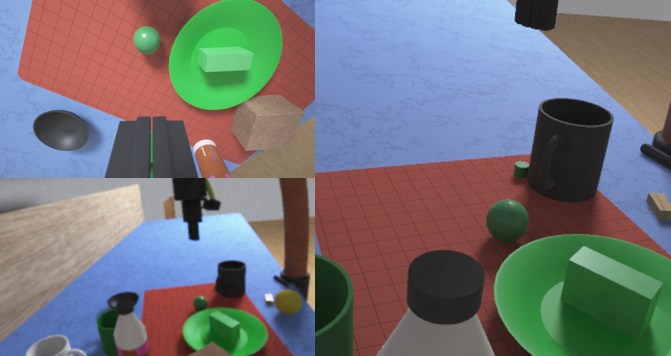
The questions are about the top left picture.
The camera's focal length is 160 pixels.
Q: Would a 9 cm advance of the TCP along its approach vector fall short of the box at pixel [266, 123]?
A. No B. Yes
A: B
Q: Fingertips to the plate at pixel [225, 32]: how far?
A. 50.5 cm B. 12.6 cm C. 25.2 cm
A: C
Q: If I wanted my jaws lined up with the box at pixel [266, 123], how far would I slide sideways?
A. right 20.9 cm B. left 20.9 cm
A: A
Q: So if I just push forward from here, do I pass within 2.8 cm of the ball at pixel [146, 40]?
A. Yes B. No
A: A
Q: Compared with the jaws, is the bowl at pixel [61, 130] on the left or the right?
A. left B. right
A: A
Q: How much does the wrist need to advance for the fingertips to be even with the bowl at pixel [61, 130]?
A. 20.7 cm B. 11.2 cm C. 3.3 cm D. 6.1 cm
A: A
